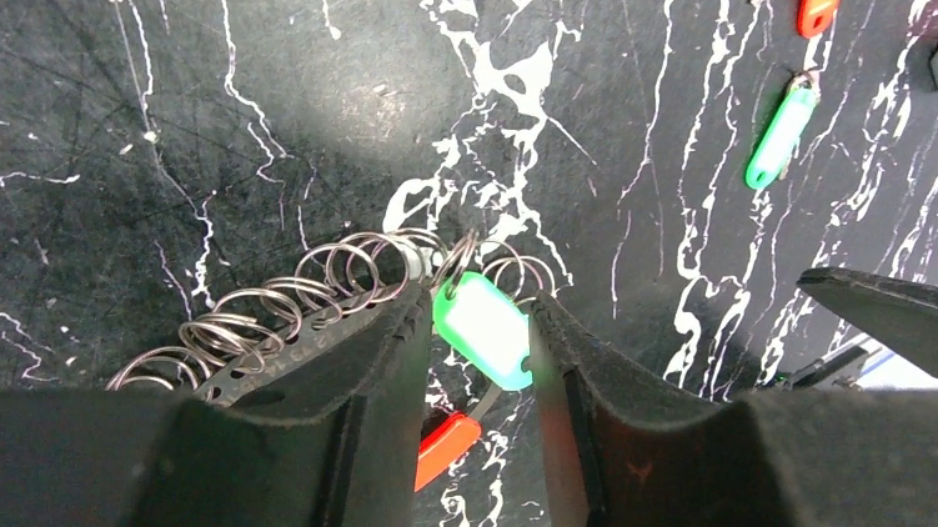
To bring the bright green key tag at x=478, y=320 into the middle of the view after focusing on the coil, should I tell the operator to pan right or left?
[A] left [B] right
[B] right
Which word wrongly describes where the coil is relative to the bright green key tag at x=478, y=320, left or right?
[A] right [B] left
[A] right
